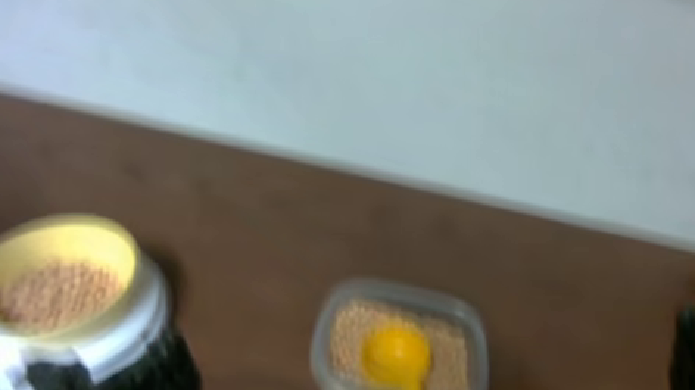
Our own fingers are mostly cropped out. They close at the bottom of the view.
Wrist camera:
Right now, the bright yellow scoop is 37.4 cm from the gripper tips.
